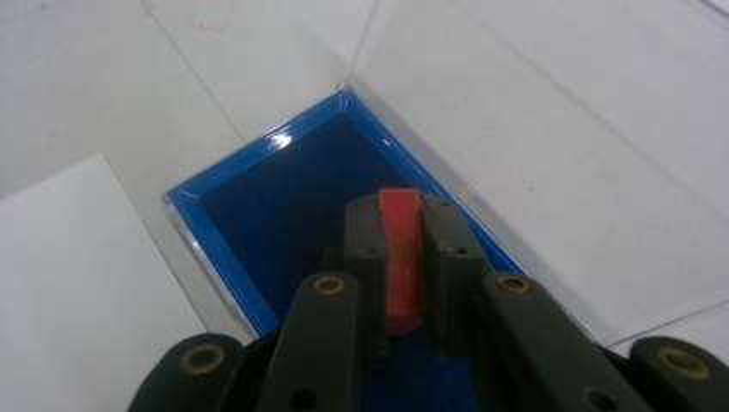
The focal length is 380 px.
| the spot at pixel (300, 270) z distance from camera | 12.7 cm |
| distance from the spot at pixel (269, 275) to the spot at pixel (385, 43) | 13.3 cm |
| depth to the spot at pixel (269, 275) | 12.5 cm |
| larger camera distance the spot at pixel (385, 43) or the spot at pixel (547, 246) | the spot at pixel (385, 43) |
